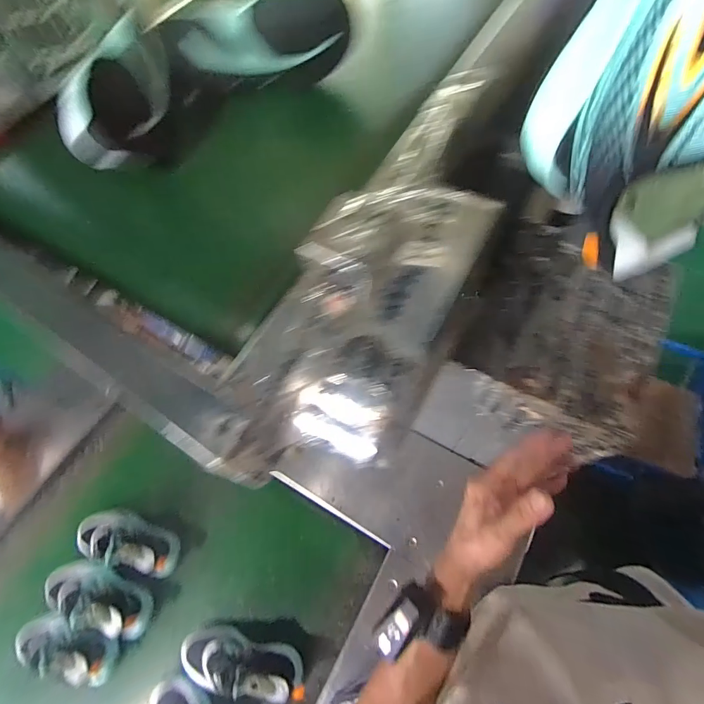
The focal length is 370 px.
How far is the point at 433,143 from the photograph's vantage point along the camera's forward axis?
0.357 m

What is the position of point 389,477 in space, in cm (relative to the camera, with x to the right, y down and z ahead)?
(8.5, 27.3, 82.3)

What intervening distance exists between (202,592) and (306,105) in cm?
92.1

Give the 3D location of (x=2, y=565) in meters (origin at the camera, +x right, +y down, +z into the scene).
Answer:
(-0.793, 0.481, 0.874)

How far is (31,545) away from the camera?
89.2 cm

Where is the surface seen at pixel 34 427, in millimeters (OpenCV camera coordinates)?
(-840, 196, 1004)

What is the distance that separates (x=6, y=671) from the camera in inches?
32.00

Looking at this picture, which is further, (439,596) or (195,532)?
(195,532)

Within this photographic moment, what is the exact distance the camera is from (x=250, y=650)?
2.252ft

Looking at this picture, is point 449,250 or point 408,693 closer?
point 449,250

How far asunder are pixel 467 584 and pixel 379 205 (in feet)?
1.217

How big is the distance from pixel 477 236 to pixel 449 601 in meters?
0.354

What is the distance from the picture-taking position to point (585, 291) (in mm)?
532

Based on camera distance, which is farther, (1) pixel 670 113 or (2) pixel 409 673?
(2) pixel 409 673

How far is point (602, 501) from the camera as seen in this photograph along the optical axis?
1.346 meters

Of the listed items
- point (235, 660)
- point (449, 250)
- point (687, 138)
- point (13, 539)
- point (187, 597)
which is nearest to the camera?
point (687, 138)

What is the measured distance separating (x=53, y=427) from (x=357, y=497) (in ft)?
2.768

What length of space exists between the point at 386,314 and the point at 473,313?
0.261 metres

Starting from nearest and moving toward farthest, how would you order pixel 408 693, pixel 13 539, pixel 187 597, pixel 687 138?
1. pixel 687 138
2. pixel 408 693
3. pixel 187 597
4. pixel 13 539

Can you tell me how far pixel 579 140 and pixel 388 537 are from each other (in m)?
0.789

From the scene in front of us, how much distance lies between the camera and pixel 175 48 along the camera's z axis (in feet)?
1.354

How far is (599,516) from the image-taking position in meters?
1.348

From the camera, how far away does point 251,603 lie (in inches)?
30.79
